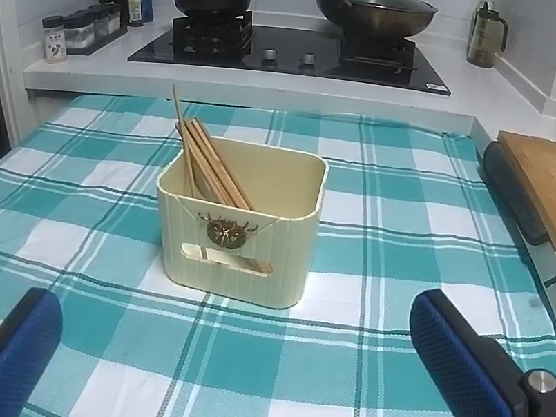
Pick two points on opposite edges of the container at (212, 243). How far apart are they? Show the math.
Physical size ≈ 15.3 cm
Edge pixels: (159, 206), (316, 235)
Apparent size = √((316 - 159)² + (235 - 206)²) = 160 px
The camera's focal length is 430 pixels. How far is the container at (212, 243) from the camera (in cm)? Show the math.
Depth = focal length · physical size / apparent size = 430 · 15.3 / 160 = 41.1 cm
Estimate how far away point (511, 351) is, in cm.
35.6
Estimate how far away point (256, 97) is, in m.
0.840
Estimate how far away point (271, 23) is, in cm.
129.5
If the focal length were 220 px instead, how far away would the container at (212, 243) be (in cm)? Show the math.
Depth = focal length · physical size / apparent size = 220 · 15.3 / 160 = 21.0 cm
